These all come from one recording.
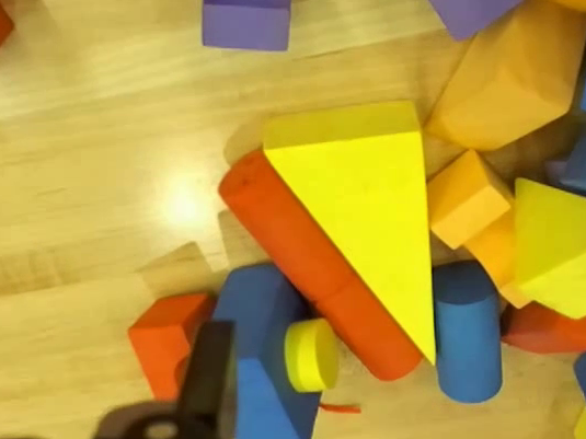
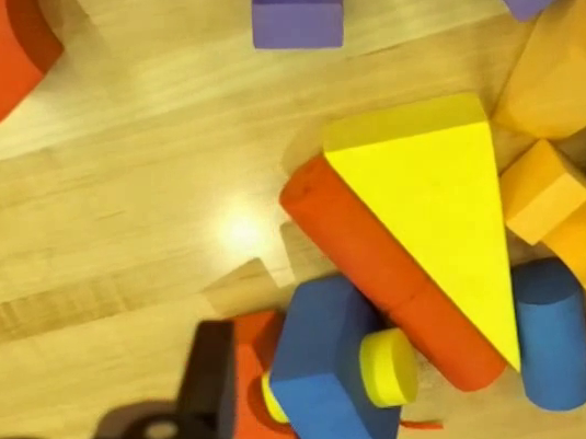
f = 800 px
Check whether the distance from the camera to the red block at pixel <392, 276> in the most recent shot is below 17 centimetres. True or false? False.
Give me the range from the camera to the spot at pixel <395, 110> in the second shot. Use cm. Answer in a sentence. The spot at pixel <395, 110> in the second shot sits about 38.4 centimetres away.
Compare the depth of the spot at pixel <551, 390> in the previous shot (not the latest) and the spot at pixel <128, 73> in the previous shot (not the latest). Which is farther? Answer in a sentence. The spot at pixel <551, 390> in the previous shot (not the latest) lies farther out.
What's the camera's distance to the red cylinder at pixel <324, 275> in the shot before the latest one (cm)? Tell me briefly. Looks like 41.6 centimetres.
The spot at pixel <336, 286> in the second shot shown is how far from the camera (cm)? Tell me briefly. Maybe 42.6 centimetres.
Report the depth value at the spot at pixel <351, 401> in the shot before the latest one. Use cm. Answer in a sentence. I'd estimate 52.3 centimetres.
